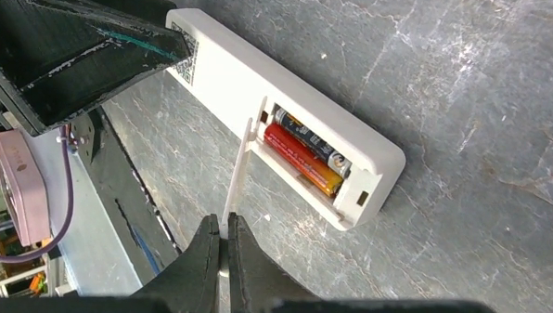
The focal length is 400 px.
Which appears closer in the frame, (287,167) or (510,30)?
(510,30)

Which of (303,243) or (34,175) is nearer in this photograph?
(303,243)

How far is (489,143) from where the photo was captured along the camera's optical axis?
0.439 ft

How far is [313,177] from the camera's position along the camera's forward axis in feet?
0.539

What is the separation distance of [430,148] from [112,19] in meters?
0.146

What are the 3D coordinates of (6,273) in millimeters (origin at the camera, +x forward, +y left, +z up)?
(4149, 3073, -1327)

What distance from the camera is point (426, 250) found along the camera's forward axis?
158 millimetres

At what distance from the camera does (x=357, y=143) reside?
0.482 feet

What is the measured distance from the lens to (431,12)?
138 millimetres

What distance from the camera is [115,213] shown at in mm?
421

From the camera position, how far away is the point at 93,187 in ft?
1.536

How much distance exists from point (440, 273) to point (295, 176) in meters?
0.066

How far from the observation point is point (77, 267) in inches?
26.08

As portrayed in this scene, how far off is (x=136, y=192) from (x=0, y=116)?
194mm

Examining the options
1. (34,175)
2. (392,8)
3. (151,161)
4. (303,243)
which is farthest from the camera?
(34,175)

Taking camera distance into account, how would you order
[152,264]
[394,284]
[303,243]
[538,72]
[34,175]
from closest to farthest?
1. [538,72]
2. [394,284]
3. [303,243]
4. [152,264]
5. [34,175]

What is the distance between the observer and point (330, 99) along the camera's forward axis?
0.550 feet

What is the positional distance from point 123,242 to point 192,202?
0.179m

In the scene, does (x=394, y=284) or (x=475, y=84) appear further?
(x=394, y=284)

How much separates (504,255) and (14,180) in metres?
0.798

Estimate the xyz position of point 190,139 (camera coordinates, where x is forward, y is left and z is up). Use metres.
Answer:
(0.272, 0.059, 0.011)

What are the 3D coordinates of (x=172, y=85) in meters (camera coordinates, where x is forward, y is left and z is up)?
(0.275, 0.073, 0.049)
